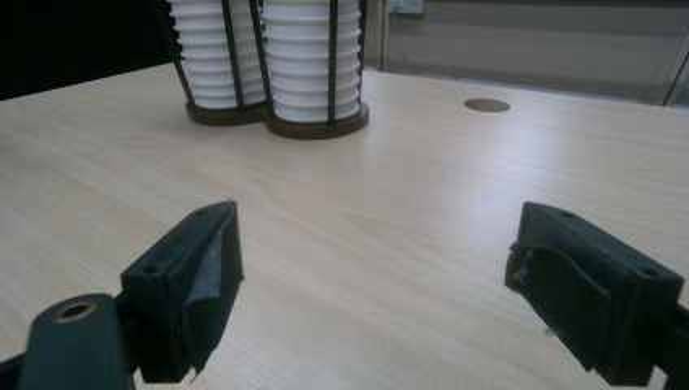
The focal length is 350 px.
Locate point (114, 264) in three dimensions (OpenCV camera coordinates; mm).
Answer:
(-125, 37, 191)

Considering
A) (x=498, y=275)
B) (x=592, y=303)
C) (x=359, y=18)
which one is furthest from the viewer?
(x=359, y=18)

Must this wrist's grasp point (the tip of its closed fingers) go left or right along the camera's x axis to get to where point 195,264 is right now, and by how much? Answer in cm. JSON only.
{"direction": "left", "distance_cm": 3.9}

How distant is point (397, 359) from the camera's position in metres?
0.139

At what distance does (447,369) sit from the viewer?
135 mm

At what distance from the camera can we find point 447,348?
142 millimetres

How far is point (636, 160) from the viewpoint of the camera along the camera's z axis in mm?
258

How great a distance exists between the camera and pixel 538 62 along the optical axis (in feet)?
4.701

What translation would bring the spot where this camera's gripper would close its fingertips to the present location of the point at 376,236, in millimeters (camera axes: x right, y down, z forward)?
(10, 15, 90)

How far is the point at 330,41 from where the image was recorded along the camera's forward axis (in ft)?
0.917

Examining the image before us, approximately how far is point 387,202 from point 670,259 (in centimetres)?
14.8

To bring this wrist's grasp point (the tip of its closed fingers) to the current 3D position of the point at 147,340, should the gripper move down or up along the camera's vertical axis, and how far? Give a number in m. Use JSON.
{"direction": "down", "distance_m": 0.018}

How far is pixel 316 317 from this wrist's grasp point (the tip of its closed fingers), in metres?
0.068

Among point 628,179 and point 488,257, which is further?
point 628,179

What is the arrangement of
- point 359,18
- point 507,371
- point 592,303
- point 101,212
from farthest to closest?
point 359,18 → point 101,212 → point 507,371 → point 592,303

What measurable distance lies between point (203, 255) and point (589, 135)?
0.333 metres

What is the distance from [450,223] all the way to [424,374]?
0.097 meters

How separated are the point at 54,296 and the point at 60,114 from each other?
0.320 metres

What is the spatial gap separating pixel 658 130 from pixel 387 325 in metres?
0.312

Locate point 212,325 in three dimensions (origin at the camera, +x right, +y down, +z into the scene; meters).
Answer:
(-0.026, 0.026, 0.071)

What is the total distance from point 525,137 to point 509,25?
139.5 centimetres

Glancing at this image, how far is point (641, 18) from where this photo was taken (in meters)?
1.201

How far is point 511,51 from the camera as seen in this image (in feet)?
4.816

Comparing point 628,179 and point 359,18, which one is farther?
point 359,18

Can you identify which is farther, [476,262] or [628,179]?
[628,179]

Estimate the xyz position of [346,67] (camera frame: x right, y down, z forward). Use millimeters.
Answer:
(3, -112, 307)

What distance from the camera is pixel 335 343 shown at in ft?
0.479
